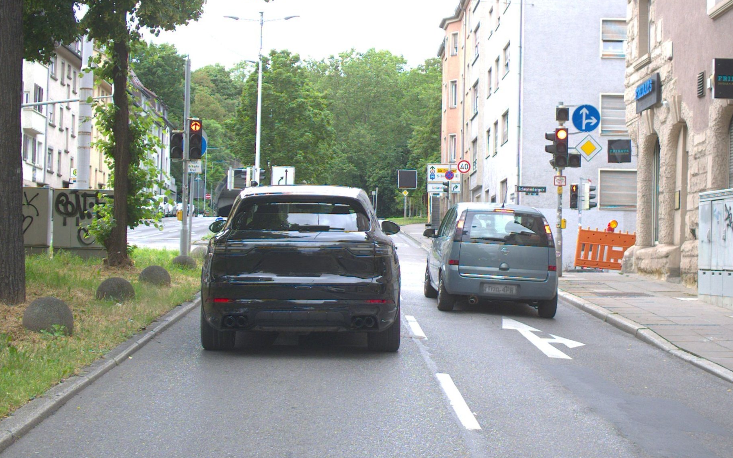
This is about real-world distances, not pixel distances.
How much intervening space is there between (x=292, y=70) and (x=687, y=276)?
49.8 m

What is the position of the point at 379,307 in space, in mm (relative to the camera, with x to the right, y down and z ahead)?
(123, 710, 12620)

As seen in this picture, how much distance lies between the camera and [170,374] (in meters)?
11.8

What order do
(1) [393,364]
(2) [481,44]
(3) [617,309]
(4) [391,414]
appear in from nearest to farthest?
1. (4) [391,414]
2. (1) [393,364]
3. (3) [617,309]
4. (2) [481,44]

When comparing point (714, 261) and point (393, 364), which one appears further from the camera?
point (714, 261)

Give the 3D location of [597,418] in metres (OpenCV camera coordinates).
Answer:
(1.73, 1.42, 10.36)

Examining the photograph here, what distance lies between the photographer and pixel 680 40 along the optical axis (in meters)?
27.4

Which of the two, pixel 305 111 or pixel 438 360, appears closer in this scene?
pixel 438 360

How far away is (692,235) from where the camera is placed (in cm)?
2666

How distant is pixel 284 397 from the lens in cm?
1063

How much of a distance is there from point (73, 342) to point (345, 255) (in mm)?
2649

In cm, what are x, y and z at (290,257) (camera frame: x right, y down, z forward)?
(-71, 26, 1282)

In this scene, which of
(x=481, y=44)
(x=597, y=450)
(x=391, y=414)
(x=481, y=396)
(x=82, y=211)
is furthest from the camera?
(x=481, y=44)

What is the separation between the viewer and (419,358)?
1358cm

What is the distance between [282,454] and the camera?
830 cm

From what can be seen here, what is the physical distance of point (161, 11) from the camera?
20193 mm

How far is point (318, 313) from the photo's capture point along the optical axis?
1269 cm

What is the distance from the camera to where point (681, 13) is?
89.6 feet

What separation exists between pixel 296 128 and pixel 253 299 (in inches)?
2420

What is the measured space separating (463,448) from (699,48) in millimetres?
18672

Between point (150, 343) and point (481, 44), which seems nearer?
point (150, 343)

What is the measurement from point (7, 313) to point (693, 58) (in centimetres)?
1623

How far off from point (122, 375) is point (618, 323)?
31.6 feet
